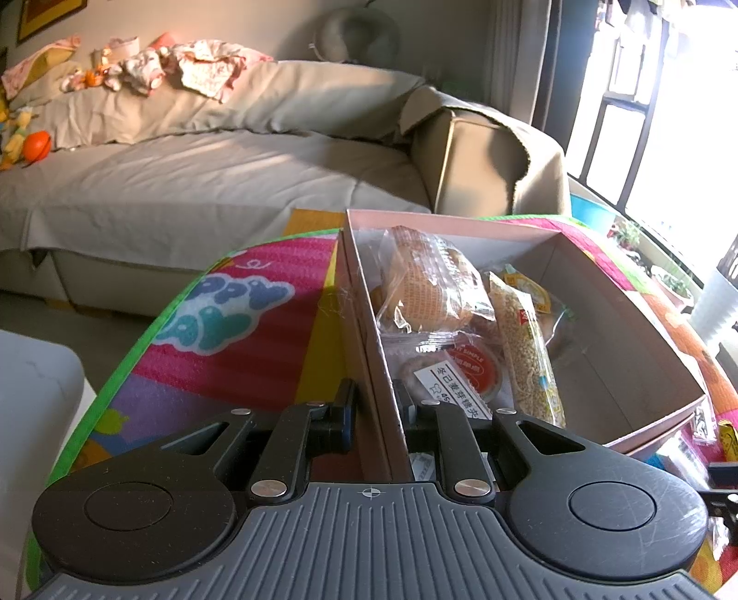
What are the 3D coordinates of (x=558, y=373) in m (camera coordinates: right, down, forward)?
(0.131, 0.049, 0.215)

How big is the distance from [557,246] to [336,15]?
4.268 feet

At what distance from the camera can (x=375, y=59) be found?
103.8 centimetres

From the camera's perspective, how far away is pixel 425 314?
7.62 inches

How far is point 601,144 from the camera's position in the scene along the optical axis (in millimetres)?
2414

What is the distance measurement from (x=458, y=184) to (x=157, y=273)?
716mm

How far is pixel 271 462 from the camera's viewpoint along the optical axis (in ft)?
0.217

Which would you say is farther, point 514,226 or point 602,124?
point 602,124

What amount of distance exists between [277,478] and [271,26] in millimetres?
1557

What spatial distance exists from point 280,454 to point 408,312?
5.27 inches

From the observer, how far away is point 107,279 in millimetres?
738

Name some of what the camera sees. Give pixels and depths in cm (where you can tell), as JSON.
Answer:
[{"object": "bright play mat", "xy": [240, 323], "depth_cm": 22.7}, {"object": "long grain bar", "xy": [526, 351], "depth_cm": 19.1}, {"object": "round red-labelled packet", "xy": [475, 365], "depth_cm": 19.1}, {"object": "beige sofa", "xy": [185, 185], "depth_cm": 65.5}, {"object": "pink box", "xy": [365, 296]}]

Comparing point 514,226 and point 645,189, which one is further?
point 645,189

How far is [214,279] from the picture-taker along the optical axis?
0.264m

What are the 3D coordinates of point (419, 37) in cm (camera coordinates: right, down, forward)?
(18.7, -104.2, 104.8)

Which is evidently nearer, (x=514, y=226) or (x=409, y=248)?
(x=409, y=248)

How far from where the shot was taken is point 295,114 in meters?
1.057

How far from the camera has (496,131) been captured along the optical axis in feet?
1.890
